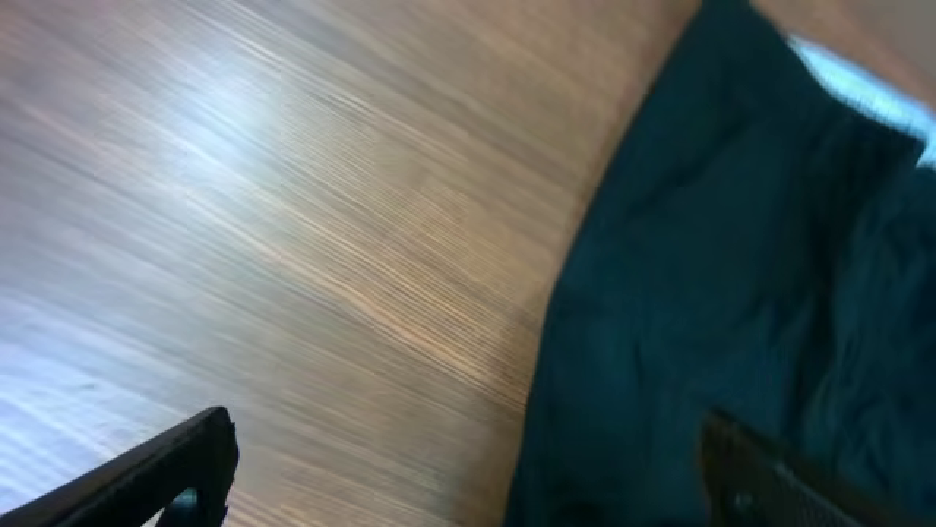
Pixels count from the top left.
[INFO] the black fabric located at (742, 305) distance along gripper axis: 8.8 in
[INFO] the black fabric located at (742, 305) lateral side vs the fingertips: Right
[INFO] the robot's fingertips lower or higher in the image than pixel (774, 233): Lower
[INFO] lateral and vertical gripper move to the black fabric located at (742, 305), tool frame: Right 7.8 in, then down 4.1 in
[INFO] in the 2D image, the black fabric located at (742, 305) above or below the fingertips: Above
